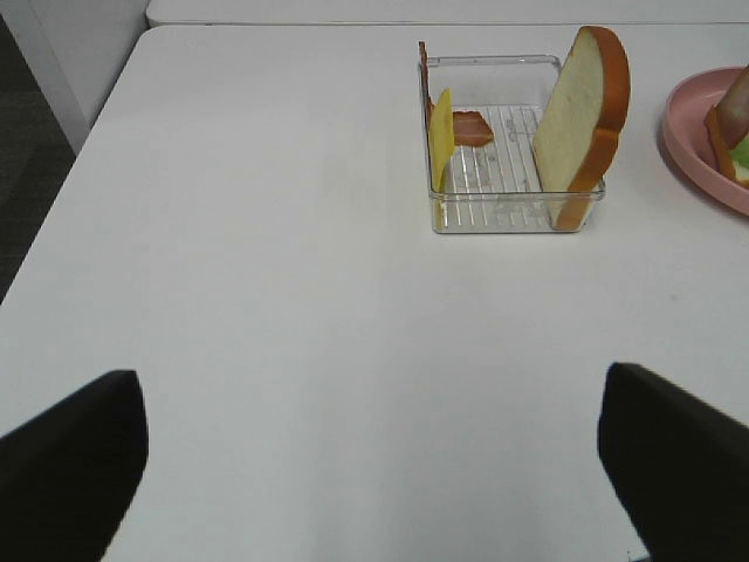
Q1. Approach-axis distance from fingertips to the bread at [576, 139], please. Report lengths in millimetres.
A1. 336 mm.

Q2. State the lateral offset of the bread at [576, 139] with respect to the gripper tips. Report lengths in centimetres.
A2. Just about 15.9 cm to the right.

